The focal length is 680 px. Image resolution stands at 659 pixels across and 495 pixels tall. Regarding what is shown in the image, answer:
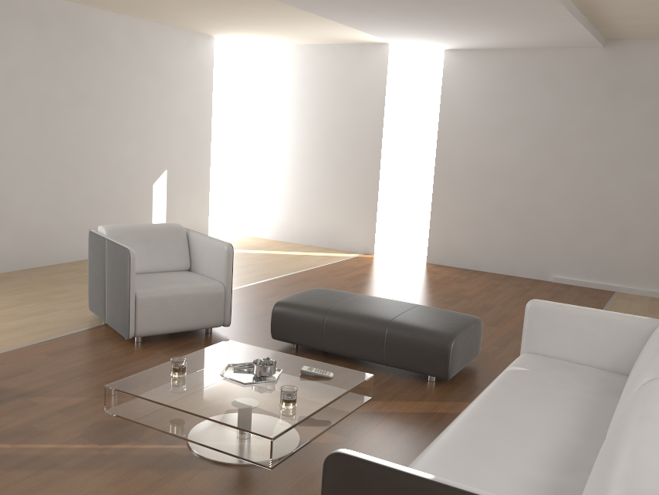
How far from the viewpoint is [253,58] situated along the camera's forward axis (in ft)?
30.3

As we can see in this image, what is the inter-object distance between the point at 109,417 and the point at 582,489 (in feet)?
7.39

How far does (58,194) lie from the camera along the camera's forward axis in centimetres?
686

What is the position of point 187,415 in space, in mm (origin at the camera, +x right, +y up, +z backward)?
(-637, -752, -3045)

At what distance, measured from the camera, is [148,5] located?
666cm

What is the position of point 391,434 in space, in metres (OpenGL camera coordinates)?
(0.31, -0.93, -3.42)

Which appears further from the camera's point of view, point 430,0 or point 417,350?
point 430,0

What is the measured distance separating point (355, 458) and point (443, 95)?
6823 mm

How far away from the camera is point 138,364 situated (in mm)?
4190

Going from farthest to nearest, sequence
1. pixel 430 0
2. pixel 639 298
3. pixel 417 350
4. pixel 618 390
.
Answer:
pixel 639 298
pixel 430 0
pixel 417 350
pixel 618 390

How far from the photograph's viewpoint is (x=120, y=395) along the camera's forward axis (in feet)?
10.2

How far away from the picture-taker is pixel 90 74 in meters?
7.02

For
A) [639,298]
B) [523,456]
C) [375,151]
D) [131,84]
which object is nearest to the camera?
[523,456]

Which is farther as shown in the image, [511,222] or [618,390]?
[511,222]

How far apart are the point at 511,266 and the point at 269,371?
5200mm

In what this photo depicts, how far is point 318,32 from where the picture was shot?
25.5 ft

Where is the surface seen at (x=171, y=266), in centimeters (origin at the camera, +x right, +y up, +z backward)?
(-119, -15, -516)

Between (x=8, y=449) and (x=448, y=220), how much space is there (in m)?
6.00

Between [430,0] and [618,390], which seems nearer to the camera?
[618,390]

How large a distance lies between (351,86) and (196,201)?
244cm

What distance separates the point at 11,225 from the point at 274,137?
380 centimetres

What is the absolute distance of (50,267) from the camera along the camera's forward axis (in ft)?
22.2

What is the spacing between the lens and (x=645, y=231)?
713cm
